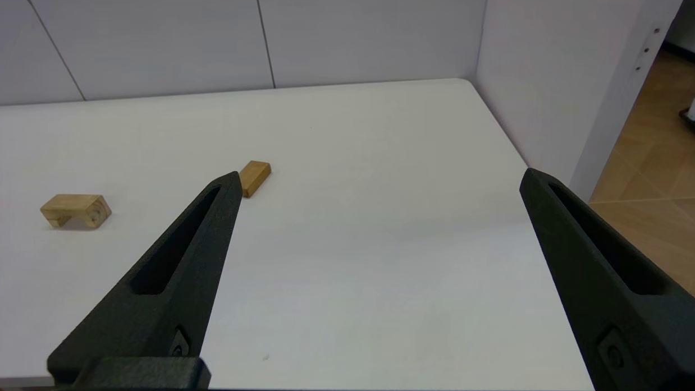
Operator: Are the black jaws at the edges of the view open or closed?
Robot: Open, spread wide apart
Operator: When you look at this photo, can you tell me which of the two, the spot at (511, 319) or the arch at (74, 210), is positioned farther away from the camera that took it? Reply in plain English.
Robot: The arch at (74, 210) is the more distant one.
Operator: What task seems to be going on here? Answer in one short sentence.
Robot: A gripper seems to be about to pick up or arrange wooden blocks on a white table.
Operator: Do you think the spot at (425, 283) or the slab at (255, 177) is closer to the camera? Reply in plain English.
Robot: Should be the spot at (425, 283).
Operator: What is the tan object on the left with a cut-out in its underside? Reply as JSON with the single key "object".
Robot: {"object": "arch-shaped wooden block"}
